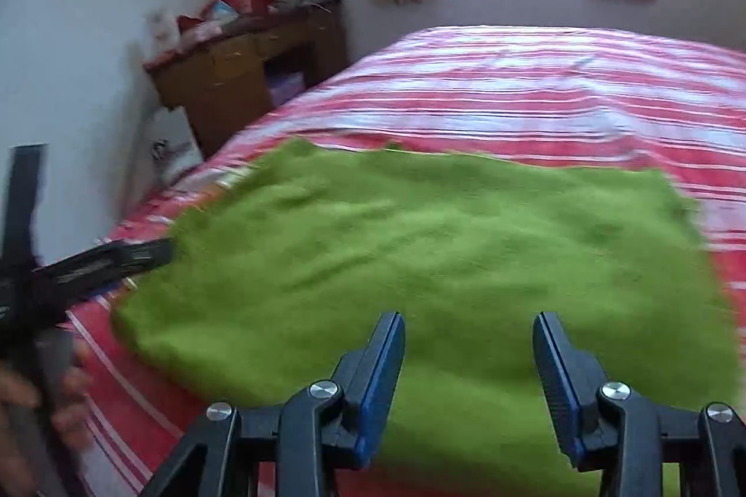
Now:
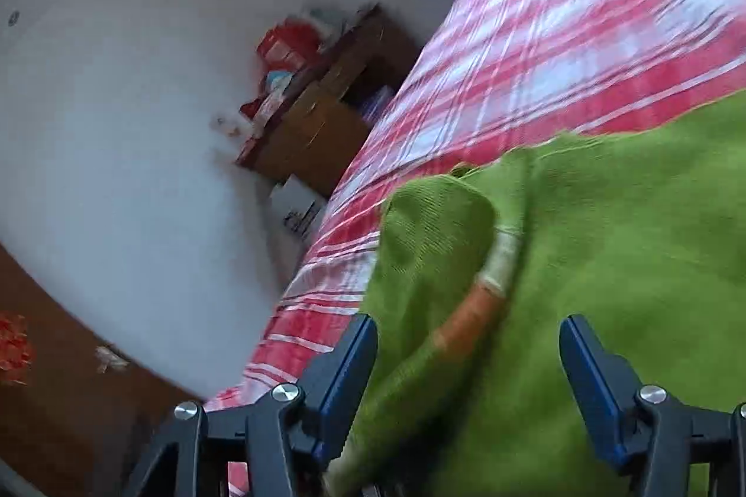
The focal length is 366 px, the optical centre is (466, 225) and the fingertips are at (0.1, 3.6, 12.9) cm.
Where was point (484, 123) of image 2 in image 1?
[419, 127]
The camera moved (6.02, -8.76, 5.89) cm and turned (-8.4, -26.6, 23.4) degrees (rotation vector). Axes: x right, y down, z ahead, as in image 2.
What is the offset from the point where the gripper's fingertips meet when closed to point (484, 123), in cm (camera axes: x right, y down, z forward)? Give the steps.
In image 1: (419, 127)
Lens distortion: small
Corrected for the turn = (419, 127) rotated by (8.4, 26.6, -23.4) degrees = (540, 57)
Disparity in y = 57 - 123 = -66 px
Pixels from centre = 57 - 225 = -168 px
Depth = (focal length * move down - pixels from centre * move ahead) / disparity = (366 * (-8.76) - (-168) * 5.89) / (-66) = (-3206.16 - (-989.52)) / (-66) = -2216.64 / (-66) = 33.6 cm
Right of the camera ~ 1.7 cm
Down from the camera ~ -9.6 cm
From the fingertips = (right, down, depth) - fingertips = (1.7, -9.6, 33.6) - (0.1, 3.6, 12.9) = (1.6, -13.2, 20.7) cm
If I closed now, would that point be between the fingertips? no
